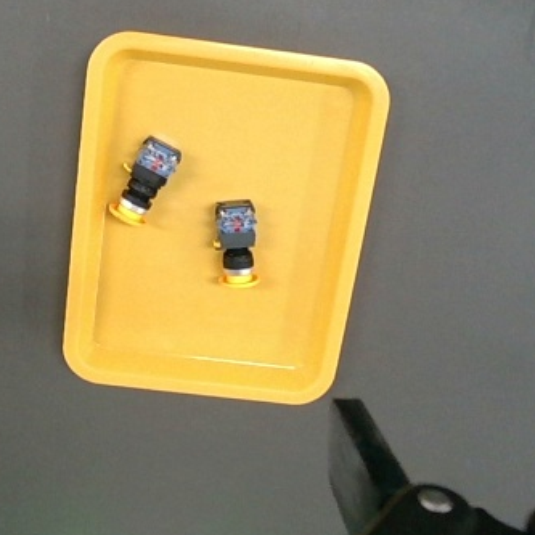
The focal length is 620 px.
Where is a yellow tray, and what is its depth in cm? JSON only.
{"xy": [277, 130], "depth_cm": 57.7}
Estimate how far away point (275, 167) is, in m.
0.58
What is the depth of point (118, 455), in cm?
65.8
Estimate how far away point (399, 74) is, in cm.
56.6
